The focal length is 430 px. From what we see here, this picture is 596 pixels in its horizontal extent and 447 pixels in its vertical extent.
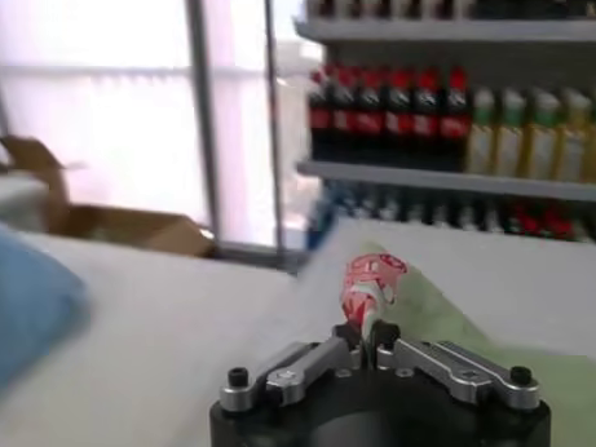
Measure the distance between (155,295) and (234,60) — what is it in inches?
62.26

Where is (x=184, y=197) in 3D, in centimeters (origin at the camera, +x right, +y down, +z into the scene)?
(-56.7, -13.4, 222.0)

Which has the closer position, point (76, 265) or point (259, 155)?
point (76, 265)

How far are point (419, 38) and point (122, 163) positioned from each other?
5.705ft

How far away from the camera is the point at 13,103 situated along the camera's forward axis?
2.36m

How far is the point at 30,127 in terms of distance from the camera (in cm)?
237.6

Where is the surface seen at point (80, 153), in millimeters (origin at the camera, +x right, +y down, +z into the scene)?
(-1119, -365, 2326)

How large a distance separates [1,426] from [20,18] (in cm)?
240.5

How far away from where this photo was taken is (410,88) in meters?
1.06

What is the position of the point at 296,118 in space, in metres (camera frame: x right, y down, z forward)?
(0.000, -0.427, 1.744)

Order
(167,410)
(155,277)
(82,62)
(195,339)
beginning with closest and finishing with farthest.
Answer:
(167,410) → (195,339) → (155,277) → (82,62)

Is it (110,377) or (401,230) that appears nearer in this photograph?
(110,377)

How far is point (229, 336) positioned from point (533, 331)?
284 millimetres

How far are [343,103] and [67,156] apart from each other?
182.8 centimetres

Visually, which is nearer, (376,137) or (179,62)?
(376,137)

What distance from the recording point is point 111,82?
2.10m

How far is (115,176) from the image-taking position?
2306 millimetres

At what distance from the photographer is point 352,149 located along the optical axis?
3.786 feet

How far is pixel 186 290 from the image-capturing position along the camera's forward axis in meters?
0.48

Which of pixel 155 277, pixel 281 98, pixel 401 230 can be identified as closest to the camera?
pixel 155 277

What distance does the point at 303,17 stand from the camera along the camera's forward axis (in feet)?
3.63

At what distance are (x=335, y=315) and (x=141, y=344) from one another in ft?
0.59

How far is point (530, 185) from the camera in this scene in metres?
0.99
